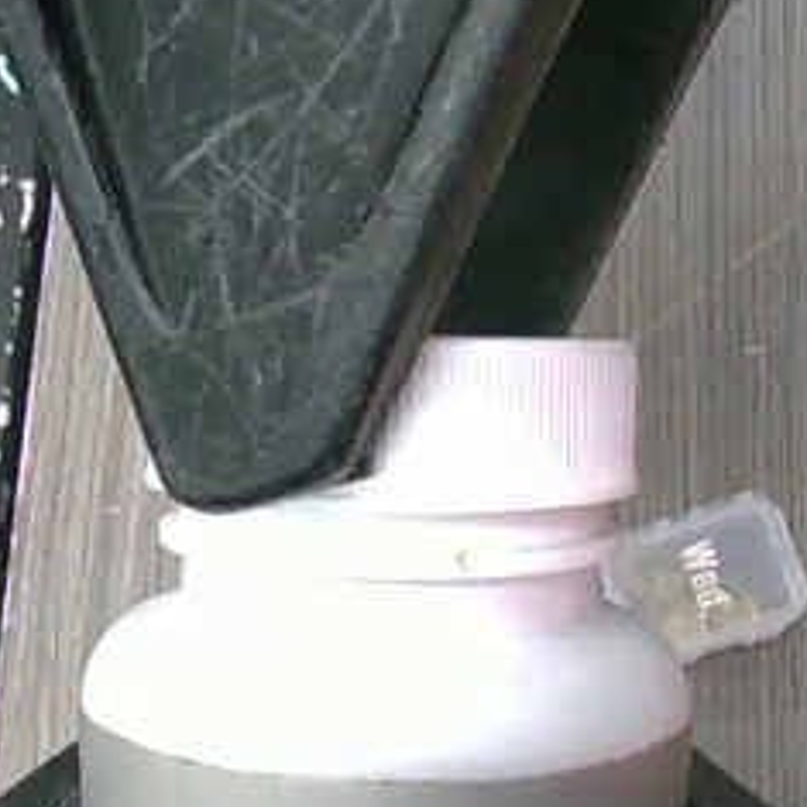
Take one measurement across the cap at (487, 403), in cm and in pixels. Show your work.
True size ≈ 1.2 cm
Edges: (487, 338), (487, 509)
Apparent size = 509 − 338 = 171 px
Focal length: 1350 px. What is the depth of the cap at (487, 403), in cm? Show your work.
Depth = focal length × true size / apparent size = 1350 × 1.2 / 171 = 9.5 cm
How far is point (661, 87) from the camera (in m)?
0.117
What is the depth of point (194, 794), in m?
0.094
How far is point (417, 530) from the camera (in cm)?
9.4
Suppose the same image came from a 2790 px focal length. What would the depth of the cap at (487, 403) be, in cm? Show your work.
Depth = focal length × true size / apparent size = 2790 × 1.2 / 171 = 19.6 cm
